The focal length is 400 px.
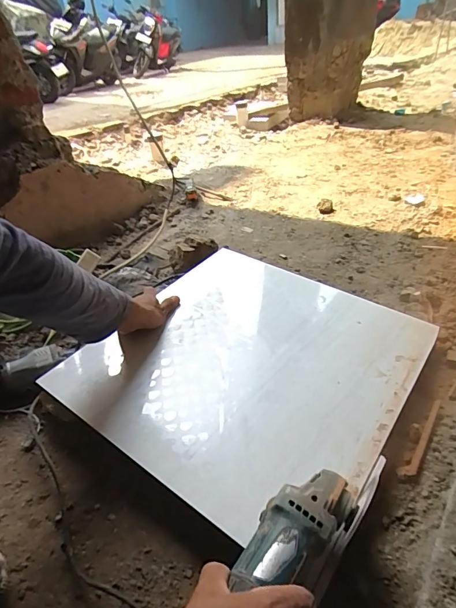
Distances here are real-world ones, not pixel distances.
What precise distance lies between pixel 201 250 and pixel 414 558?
763mm

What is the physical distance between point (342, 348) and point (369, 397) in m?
0.11

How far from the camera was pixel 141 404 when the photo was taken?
60.0 cm

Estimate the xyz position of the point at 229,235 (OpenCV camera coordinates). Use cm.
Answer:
(0.4, -21.4, 123.1)

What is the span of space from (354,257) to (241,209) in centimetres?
50.6

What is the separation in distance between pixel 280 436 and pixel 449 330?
1.472ft

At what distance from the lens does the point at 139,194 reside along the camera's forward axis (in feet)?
4.54

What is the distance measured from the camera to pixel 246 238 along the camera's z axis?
1.20 meters

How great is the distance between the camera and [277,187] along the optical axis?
1573mm

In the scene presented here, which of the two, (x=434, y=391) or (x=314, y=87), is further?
(x=314, y=87)

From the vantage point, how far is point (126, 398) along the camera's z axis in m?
0.61

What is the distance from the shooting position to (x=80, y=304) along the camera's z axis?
0.51 m

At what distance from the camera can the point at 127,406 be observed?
0.59 meters

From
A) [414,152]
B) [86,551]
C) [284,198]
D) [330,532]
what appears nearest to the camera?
[330,532]

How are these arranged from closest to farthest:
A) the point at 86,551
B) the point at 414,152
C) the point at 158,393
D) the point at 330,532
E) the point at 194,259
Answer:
the point at 330,532 < the point at 86,551 < the point at 158,393 < the point at 194,259 < the point at 414,152

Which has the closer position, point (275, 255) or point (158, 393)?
point (158, 393)

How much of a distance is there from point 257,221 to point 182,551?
1.02m

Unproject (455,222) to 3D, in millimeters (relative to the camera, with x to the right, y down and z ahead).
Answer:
(670, -239, 1169)

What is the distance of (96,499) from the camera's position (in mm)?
553

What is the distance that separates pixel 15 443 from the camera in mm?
641

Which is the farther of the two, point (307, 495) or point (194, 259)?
point (194, 259)

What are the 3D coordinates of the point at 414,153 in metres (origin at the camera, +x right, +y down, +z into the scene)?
(0.851, -0.690, 1.811)

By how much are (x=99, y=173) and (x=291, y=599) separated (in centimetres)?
122.5
